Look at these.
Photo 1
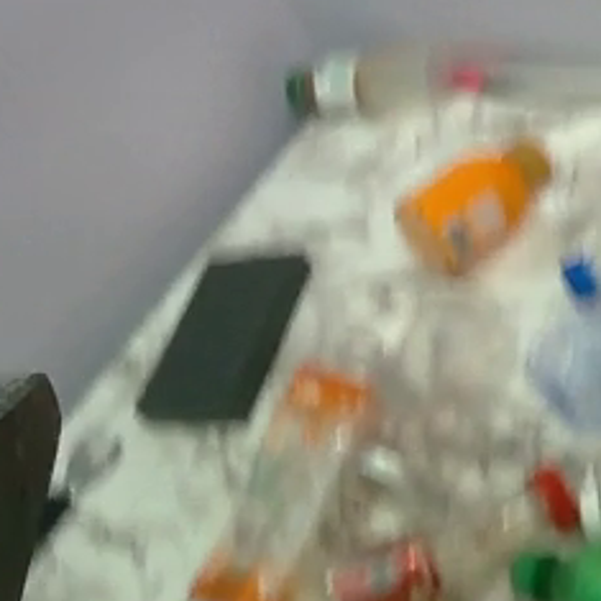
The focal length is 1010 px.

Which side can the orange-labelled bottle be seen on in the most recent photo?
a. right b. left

a. right

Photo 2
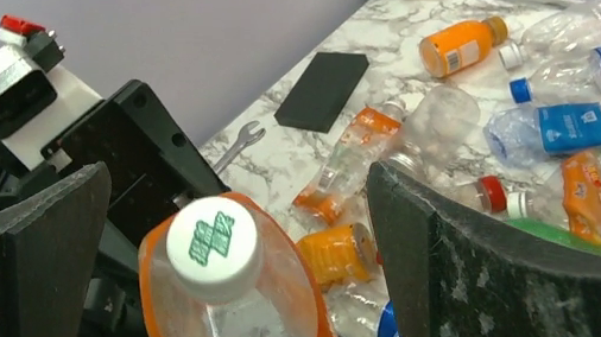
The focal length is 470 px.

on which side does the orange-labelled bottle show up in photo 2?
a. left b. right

b. right

